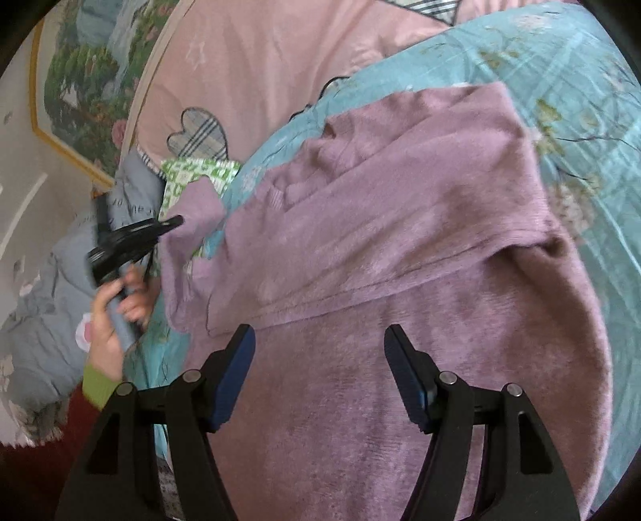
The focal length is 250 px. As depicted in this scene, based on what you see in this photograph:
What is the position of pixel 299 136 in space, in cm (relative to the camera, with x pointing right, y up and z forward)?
(-3.1, 21.7, 37.6)

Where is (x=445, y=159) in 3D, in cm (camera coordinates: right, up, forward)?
(10.2, 8.4, 16.4)

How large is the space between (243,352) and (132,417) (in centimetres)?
5.6

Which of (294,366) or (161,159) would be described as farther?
(161,159)

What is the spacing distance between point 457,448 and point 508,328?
9.0cm

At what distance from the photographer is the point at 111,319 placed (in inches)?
8.58

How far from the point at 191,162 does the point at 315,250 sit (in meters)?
0.519

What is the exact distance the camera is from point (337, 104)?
12.65 inches

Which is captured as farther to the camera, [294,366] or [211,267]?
[211,267]

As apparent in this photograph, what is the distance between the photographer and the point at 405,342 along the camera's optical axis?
0.092m

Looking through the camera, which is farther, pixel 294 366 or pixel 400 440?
pixel 294 366

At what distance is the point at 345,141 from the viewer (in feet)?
0.853

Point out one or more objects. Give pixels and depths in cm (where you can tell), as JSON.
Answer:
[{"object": "mauve knit sweater", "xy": [400, 249], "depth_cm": 16.6}, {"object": "grey printed garment", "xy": [48, 320]}, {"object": "turquoise sheet", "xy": [561, 80]}]

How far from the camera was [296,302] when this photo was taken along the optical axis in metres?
0.221

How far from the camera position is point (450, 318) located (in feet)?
0.421

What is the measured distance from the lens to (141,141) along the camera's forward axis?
503mm

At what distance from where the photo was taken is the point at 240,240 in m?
0.376

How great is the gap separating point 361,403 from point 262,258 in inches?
8.35
